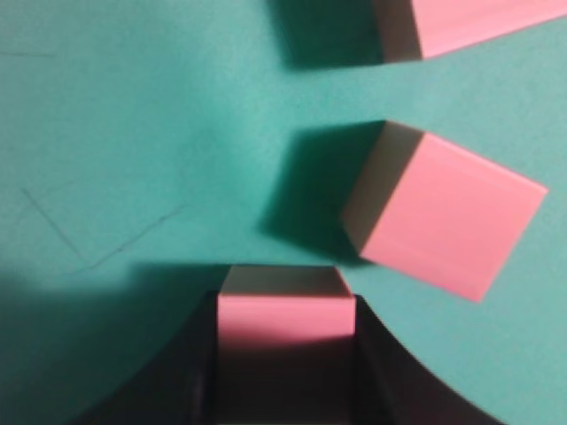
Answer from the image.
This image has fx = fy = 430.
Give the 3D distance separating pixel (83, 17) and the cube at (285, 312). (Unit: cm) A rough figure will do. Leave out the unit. 8
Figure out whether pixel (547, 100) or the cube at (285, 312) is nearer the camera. cube at (285, 312)
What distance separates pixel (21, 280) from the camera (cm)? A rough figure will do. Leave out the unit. 12
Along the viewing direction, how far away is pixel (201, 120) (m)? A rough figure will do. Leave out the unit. 0.11
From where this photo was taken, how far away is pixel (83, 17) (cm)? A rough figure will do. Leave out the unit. 11
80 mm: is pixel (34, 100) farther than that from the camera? Yes
